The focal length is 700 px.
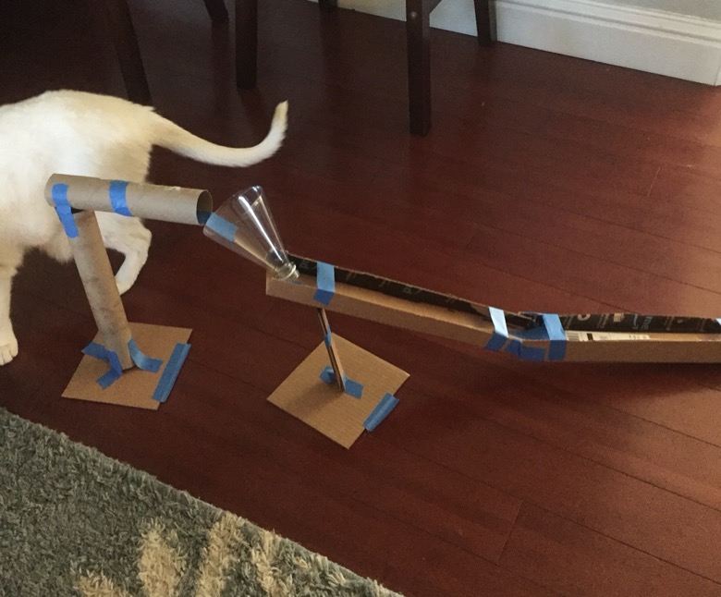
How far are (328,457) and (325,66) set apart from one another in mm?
1297

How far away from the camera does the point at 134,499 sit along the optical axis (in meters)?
1.14

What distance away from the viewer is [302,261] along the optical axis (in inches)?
44.1

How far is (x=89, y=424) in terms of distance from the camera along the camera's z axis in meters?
1.26

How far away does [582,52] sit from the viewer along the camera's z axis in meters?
2.01

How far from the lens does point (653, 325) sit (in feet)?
4.14

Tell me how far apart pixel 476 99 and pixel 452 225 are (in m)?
0.51

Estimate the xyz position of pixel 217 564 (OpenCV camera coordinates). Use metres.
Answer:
(-0.22, 0.40, 1.06)

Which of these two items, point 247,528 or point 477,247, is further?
point 477,247

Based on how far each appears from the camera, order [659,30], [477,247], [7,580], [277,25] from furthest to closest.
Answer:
1. [277,25]
2. [659,30]
3. [477,247]
4. [7,580]

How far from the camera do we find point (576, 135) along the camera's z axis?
5.90 ft

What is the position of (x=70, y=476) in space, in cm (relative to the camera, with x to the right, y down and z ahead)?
(-48, 30, 117)

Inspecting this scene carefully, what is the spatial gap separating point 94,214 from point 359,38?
4.35ft

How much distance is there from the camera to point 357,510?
1131 mm

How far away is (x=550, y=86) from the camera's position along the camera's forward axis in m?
1.95

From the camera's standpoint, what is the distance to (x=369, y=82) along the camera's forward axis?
6.56 feet

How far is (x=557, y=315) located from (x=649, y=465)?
0.96 feet

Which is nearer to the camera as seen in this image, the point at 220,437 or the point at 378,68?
the point at 220,437

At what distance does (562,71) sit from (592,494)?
4.28 feet

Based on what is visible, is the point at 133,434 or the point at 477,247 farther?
the point at 477,247

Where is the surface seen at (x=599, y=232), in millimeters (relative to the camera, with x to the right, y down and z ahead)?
(530, -147, 1559)

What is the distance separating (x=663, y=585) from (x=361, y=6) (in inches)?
73.8

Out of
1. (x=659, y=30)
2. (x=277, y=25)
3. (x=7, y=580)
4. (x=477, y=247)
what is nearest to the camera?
(x=7, y=580)
